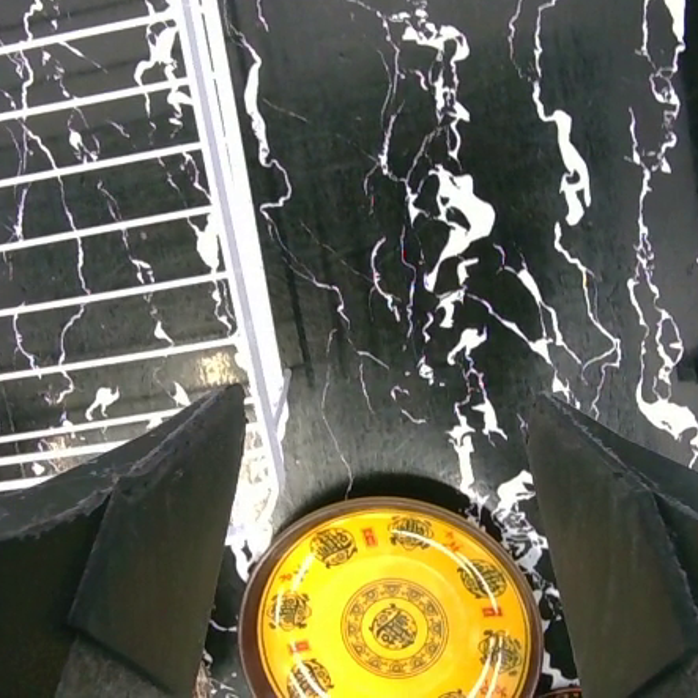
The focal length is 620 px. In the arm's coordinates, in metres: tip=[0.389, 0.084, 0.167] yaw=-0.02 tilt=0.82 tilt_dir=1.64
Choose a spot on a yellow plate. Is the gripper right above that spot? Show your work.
Yellow plate: pixel (383, 596)
Where the gripper would land: (414, 347)
Error right in the image ≈ -0.017 m
Error up in the image ≈ -0.128 m
Image right, in the arm's axes = (cos(yaw), sin(yaw)) = (cos(-0.02), sin(-0.02)) = (1.000, -0.020)
Image up, in the arm's axes = (-sin(yaw), cos(yaw)) = (0.020, 1.000)
Move = error right · image right + error up · image up = -0.017 · (1.000, -0.020) + (-0.128) · (0.020, 1.000) = (-0.020, -0.128) m
Target = tip + move = (0.389, 0.084) + (-0.020, -0.128) = (0.369, -0.044) m
Distance to move = √((-0.020)² + (-0.128)²) = 0.130 m
Lined up (within 0.02 m)? 0.130 ≥ 0.02, so no
